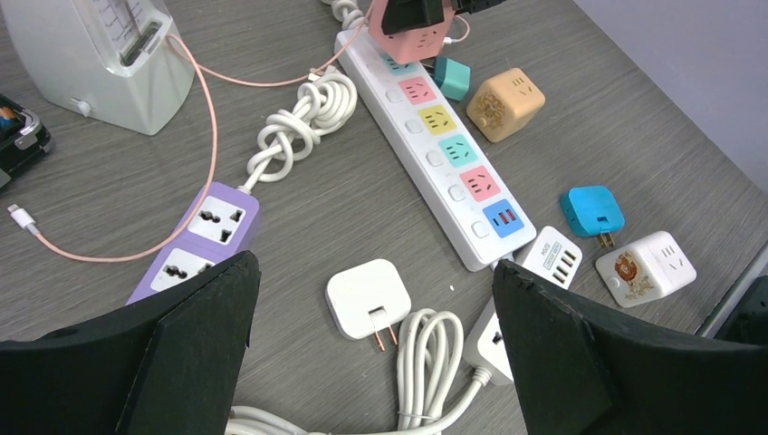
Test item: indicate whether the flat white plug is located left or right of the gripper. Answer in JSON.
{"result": "left"}

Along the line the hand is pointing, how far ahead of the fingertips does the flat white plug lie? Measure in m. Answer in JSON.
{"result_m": 0.081}

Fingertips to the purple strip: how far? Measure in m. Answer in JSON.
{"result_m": 0.203}

